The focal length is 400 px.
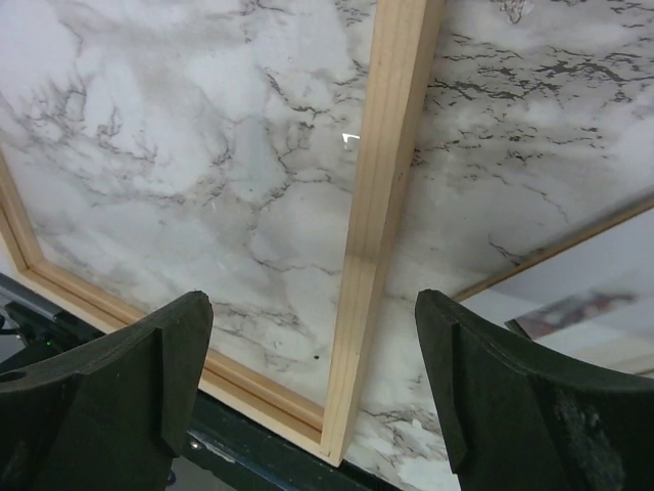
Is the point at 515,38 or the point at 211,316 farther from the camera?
the point at 211,316

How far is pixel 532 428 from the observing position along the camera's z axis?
0.216ft

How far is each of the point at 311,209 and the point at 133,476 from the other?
125mm

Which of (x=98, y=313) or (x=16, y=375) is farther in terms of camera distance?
(x=98, y=313)

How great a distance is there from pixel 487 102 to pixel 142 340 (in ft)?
0.41

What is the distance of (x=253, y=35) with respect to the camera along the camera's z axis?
160 mm

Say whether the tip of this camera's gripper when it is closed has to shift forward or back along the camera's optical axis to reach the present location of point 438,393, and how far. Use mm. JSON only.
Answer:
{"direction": "back", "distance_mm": 27}

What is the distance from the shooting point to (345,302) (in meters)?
0.18

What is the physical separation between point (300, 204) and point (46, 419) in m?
0.14

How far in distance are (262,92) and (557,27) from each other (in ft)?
0.36

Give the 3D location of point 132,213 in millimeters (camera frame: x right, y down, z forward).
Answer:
(-128, -22, 259)

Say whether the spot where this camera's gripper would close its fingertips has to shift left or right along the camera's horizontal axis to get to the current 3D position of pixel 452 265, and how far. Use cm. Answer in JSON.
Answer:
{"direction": "right", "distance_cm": 5.7}

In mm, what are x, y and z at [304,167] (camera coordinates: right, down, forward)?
(-11, -36, 178)

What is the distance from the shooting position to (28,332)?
1.508ft

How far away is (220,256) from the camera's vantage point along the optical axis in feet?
0.78

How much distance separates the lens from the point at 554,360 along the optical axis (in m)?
0.08

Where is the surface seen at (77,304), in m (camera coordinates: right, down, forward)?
(-0.213, 0.048, 0.336)

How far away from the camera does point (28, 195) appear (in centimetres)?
31.9

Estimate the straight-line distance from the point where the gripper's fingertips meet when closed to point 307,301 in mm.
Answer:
71

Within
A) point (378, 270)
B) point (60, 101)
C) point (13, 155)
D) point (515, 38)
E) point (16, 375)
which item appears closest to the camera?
point (16, 375)

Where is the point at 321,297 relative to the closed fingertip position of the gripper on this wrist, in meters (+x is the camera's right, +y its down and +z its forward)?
(0.002, 0.006, 0.064)

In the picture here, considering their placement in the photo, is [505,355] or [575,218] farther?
[575,218]

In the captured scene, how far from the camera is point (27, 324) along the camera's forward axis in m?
0.46

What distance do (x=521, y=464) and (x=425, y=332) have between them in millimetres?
69

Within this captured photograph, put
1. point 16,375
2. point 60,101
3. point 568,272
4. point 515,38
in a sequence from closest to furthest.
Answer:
point 16,375, point 515,38, point 568,272, point 60,101

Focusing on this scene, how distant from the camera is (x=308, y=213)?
190 millimetres

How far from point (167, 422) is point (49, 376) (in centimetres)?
4.2
